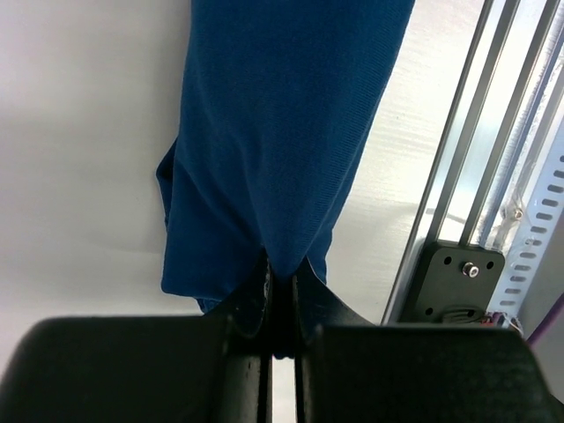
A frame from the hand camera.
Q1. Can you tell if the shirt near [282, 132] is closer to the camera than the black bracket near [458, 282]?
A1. Yes.

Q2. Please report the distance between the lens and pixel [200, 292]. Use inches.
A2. The depth is 7.0 inches.

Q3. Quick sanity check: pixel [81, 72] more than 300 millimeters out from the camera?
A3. No.

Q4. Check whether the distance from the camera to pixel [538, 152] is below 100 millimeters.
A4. No.

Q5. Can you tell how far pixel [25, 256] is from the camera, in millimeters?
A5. It's roughly 170 millimeters from the lens.

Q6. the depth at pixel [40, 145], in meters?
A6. 0.157 meters.

